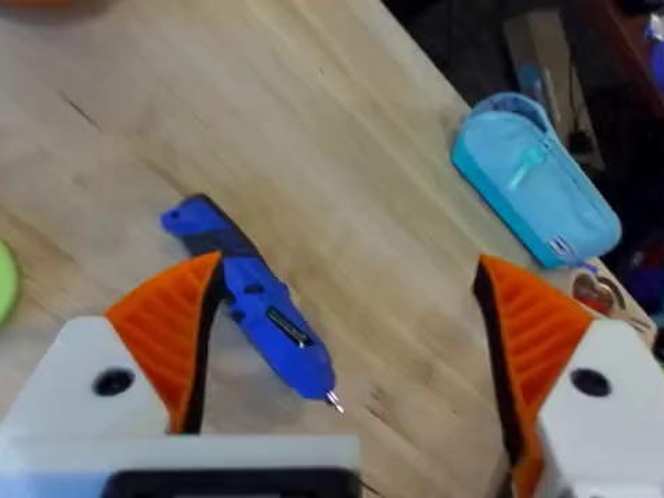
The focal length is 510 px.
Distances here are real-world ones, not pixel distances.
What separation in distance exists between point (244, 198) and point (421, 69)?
277 mm

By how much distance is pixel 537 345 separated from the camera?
148 mm

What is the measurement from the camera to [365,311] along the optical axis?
521 millimetres

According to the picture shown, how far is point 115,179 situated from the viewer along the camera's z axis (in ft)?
1.366

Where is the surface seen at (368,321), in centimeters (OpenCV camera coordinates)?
(3.8, 7.5, 52.2)

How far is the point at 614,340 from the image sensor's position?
0.139 m

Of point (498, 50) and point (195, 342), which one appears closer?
point (195, 342)

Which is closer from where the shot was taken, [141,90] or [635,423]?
[635,423]

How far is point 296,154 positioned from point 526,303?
0.367 metres

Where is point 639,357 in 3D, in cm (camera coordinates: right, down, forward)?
(8.2, 2.9, 13.4)

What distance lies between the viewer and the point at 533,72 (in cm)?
206.1

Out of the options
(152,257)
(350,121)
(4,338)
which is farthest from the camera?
(350,121)

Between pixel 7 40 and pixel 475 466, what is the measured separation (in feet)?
1.976

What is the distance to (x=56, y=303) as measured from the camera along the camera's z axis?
0.388 meters

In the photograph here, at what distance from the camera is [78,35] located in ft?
1.350

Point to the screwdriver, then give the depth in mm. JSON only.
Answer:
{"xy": [255, 311], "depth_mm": 420}

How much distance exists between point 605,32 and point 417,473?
977mm

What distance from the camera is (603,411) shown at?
118 mm

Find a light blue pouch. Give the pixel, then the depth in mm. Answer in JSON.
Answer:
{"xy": [536, 181], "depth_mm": 571}
